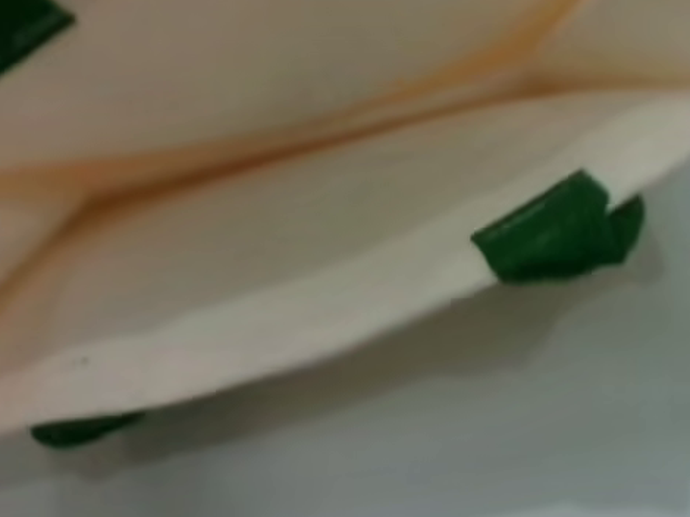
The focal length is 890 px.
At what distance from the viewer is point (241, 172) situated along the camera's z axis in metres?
0.358

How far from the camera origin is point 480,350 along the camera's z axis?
340 millimetres

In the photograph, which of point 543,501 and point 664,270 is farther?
point 664,270

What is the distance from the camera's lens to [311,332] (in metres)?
0.271

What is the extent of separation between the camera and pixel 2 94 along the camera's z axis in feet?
0.928

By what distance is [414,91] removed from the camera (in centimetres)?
35.4

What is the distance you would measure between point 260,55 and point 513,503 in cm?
17.4

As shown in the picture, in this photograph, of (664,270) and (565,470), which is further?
(664,270)

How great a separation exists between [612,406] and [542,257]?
0.079 metres

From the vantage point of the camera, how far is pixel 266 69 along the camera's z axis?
32.0 centimetres

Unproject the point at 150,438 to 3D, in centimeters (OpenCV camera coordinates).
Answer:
(-7.3, 6.8, 33.3)

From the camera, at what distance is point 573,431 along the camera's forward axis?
0.995 ft

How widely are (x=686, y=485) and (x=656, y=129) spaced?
11.0cm

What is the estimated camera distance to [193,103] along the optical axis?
0.321 meters

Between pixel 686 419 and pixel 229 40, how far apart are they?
0.198 metres

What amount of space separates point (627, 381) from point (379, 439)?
0.089 metres

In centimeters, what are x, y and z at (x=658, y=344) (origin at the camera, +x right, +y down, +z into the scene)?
(11.3, 3.1, 32.7)

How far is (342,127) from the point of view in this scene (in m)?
0.356

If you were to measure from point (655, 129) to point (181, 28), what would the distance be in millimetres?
154

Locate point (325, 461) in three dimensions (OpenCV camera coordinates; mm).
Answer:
(-7, 71, 310)
